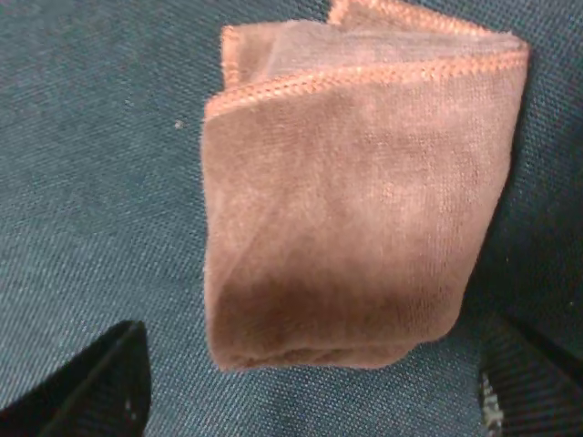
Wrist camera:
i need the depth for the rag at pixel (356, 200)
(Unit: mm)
156 mm
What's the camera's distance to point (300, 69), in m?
0.154 m
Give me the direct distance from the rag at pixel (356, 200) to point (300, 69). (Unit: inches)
1.6 in
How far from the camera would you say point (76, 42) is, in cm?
18.8 cm
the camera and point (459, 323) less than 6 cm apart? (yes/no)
No
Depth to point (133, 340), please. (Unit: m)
0.109 m
